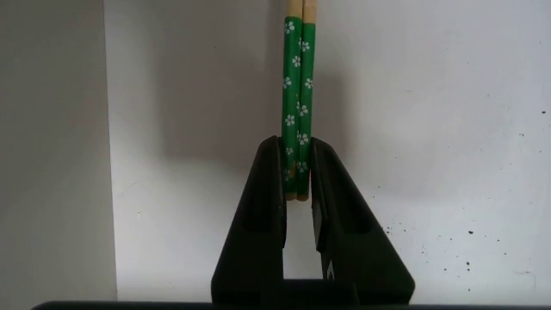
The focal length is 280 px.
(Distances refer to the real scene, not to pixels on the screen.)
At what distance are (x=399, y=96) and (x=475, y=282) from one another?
0.125 m

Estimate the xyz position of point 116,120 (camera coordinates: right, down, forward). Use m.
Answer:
(-0.083, -0.017, 0.148)

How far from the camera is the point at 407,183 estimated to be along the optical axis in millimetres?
165

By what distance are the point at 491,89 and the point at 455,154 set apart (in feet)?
0.130

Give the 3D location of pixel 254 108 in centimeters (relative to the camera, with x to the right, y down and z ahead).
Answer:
(-1.1, -2.5, 15.4)

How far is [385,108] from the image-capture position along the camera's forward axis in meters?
0.155

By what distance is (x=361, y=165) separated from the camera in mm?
162

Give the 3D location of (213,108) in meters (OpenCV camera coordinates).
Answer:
(-0.033, -0.025, 0.155)

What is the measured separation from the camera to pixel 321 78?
0.148 m

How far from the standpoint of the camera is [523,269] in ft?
0.559

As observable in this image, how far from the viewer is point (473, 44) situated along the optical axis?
149mm

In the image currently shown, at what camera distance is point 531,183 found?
0.163 meters

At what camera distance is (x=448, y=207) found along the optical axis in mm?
166

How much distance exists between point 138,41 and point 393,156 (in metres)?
0.151

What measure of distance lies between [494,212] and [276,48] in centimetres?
15.8

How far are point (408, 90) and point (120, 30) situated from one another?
0.504ft

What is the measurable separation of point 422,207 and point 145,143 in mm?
163

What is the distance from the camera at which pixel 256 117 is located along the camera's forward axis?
0.154 meters
